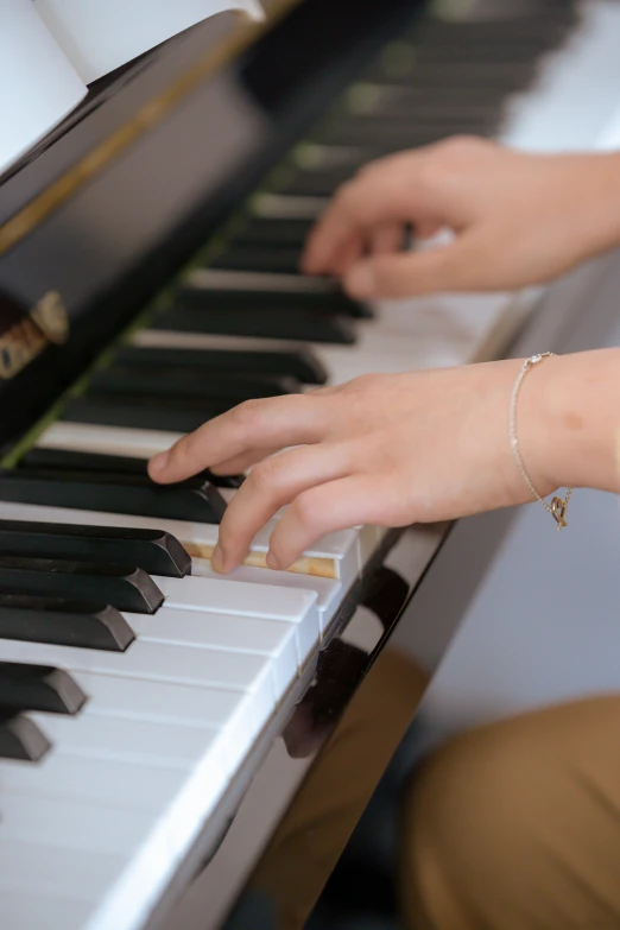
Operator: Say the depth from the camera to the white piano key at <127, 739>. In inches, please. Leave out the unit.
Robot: 20.5
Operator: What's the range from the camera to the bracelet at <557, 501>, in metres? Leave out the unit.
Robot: 0.600
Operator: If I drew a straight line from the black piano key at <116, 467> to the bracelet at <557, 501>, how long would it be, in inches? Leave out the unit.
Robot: 6.9
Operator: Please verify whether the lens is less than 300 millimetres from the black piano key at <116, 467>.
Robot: no
